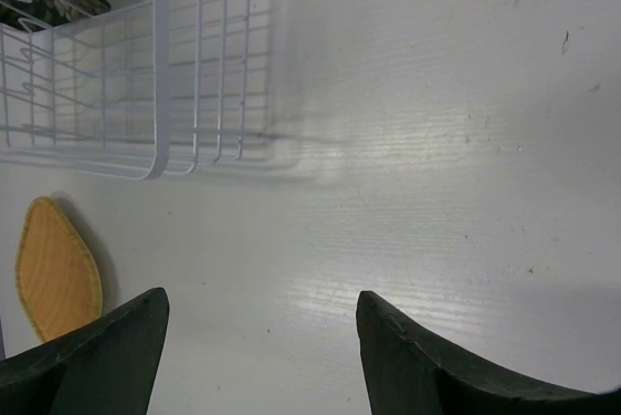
The lateral move that lines the hand up with the rack at (x=130, y=92) is 6 inches to the left.
Only counting the approach direction, the rack at (x=130, y=92) is forward of the fingertip plane by 13 inches.
